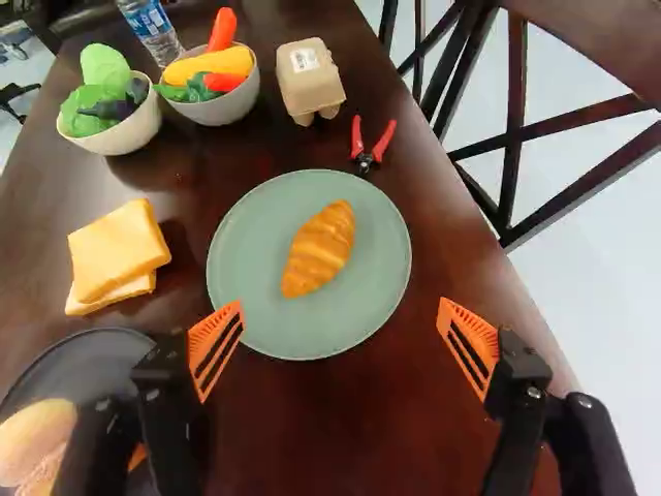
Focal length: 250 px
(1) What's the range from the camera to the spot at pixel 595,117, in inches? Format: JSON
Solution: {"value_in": 14.3}
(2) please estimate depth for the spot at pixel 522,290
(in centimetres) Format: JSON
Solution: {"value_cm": 28.4}
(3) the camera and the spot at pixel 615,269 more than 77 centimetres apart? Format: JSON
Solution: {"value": true}
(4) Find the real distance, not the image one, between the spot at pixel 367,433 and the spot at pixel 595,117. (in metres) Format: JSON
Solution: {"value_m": 0.546}
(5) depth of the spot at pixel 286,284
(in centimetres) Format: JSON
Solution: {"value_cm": 27.6}
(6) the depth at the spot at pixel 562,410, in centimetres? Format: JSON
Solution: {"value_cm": 10.3}
